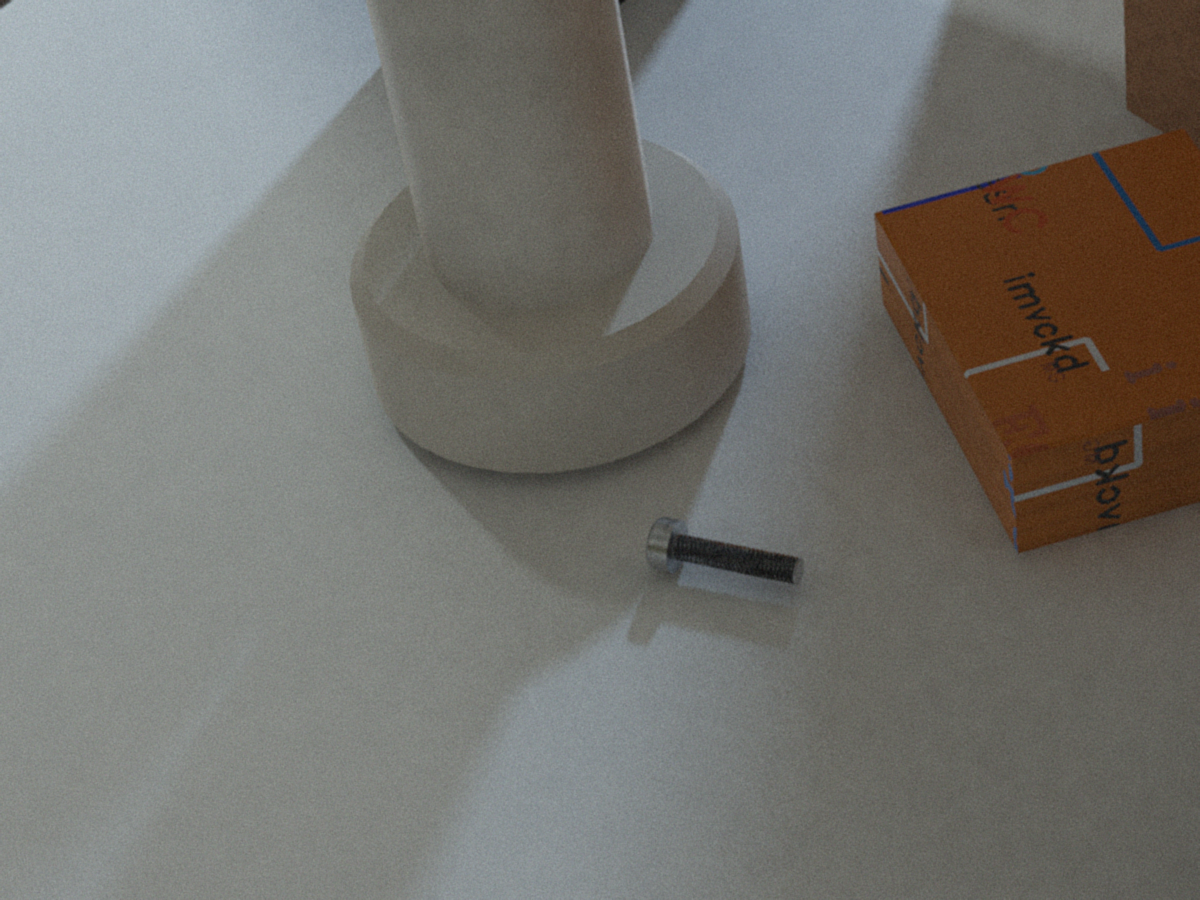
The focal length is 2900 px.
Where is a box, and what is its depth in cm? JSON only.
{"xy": [1061, 332], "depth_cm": 60.7}
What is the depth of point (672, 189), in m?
0.652
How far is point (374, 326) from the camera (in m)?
0.635
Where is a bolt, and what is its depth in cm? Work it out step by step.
Location: (715, 554)
Endpoints: (647, 540), (803, 571)
Apparent size = sqrt((803 - 647)^2 + (571 - 540)^2) = 159 px
Physical size ≈ 3.4 cm
Depth = focal length * physical size / apparent size = 2900 * 3.4 / 159 = 62.0 cm
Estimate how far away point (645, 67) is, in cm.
75.1
